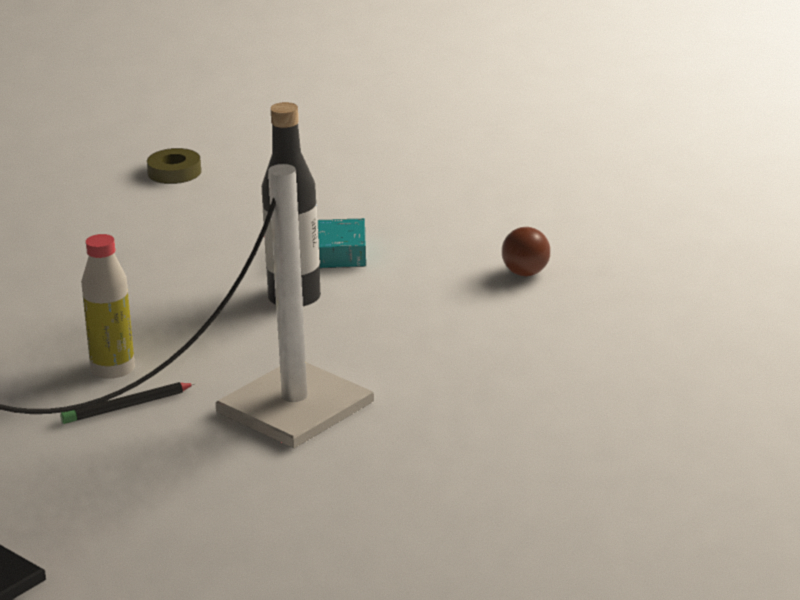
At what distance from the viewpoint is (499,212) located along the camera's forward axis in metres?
2.689

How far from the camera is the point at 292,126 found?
2404mm

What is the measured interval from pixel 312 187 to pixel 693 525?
612 millimetres

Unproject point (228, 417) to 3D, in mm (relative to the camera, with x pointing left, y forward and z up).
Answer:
(177, 2283, -121)

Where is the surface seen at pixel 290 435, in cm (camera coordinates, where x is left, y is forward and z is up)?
(11.0, 222.2, -13.6)

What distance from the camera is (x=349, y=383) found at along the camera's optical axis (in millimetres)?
2308

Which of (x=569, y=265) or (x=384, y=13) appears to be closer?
(x=569, y=265)

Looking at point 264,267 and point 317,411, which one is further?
point 264,267

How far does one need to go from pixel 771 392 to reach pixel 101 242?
713mm

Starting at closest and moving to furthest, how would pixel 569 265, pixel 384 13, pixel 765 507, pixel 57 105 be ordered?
pixel 765 507 → pixel 569 265 → pixel 57 105 → pixel 384 13

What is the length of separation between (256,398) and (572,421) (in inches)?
12.82

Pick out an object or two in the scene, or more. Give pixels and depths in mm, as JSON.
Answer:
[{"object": "marker", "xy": [125, 402], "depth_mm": 2298}, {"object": "ball", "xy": [526, 251], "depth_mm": 2506}]

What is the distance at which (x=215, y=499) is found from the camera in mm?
2149

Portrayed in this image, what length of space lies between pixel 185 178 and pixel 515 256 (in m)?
0.497

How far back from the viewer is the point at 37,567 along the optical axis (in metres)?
2.029

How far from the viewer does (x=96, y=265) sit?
2306 millimetres

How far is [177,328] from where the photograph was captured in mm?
2453

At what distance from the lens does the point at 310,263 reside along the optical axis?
2.472 m
